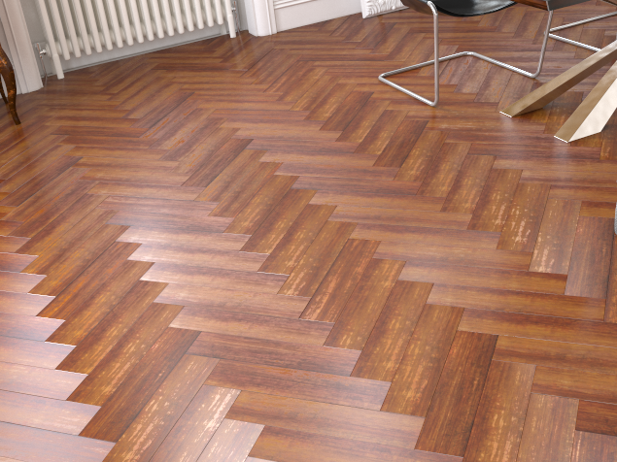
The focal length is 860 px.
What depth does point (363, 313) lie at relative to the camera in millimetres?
2940

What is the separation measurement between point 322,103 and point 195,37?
1912 millimetres

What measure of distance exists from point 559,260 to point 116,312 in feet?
5.28

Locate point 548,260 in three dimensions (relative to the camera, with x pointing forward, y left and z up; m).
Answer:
(3.11, -0.86, -0.11)

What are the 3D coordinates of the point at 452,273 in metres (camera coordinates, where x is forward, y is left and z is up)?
(3.11, -0.52, -0.15)

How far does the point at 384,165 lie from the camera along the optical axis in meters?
3.99

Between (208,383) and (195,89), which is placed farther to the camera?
(195,89)

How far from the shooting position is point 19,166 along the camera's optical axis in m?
4.48

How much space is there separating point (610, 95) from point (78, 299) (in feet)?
8.55

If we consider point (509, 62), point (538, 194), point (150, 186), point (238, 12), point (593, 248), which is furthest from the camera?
point (238, 12)

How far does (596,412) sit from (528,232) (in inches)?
41.3

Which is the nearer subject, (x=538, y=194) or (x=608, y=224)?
(x=608, y=224)

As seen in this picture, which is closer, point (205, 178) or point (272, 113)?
point (205, 178)

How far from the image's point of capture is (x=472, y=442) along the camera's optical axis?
233 centimetres

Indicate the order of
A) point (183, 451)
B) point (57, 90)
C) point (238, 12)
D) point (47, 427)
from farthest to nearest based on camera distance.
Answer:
point (238, 12)
point (57, 90)
point (47, 427)
point (183, 451)

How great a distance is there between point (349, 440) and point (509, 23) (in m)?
4.07

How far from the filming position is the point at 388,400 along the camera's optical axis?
2.52 m

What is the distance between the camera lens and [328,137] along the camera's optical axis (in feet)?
14.3

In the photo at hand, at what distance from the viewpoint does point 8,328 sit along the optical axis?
3093mm

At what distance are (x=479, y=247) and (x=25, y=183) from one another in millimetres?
2306

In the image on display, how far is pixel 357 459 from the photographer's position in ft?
7.59

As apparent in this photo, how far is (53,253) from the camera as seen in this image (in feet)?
11.7

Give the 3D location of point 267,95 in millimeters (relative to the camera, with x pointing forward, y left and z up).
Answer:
(5032, 237, 784)
